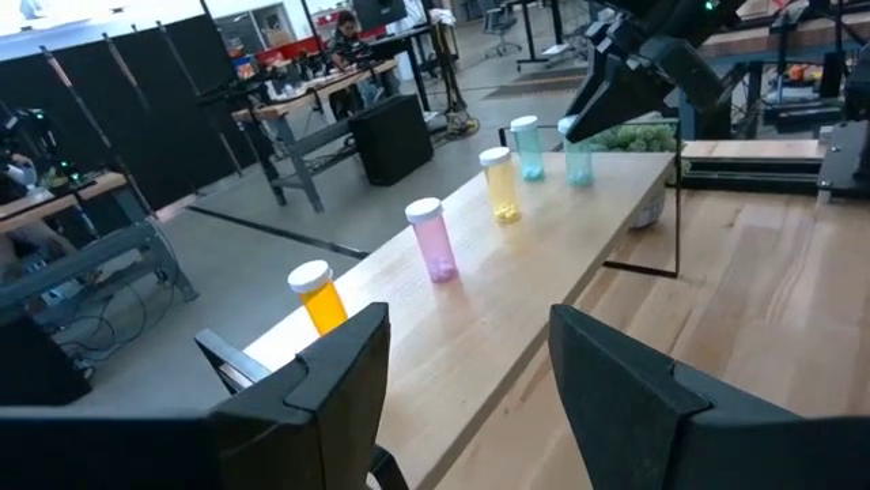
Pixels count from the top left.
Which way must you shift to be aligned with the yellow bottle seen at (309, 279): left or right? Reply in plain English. Left, no doubt.
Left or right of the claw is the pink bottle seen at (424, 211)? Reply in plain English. Left for the pink bottle seen at (424, 211).
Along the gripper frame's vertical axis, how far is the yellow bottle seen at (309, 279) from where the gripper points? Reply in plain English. The gripper should go 55 mm down.
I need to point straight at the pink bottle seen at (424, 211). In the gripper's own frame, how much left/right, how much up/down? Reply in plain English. The gripper should go 20 mm left and 26 mm down.
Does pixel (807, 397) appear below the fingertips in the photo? Yes.
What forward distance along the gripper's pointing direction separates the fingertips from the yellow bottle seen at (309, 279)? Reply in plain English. Around 151 mm forward.
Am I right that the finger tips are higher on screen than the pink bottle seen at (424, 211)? No.
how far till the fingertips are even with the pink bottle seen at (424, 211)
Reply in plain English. Roughly 205 mm.
